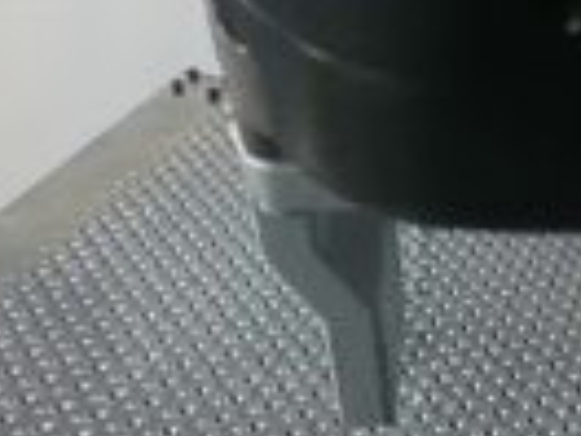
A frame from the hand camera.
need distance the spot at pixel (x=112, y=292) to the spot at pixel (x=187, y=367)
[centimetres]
9.3 centimetres.

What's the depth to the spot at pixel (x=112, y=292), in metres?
0.839 metres.

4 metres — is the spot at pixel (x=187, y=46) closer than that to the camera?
Yes.

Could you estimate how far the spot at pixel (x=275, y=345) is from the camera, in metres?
0.792 metres.

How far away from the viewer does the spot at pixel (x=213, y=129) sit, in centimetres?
106.1 centimetres.

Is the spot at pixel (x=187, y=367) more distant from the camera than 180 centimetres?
No.

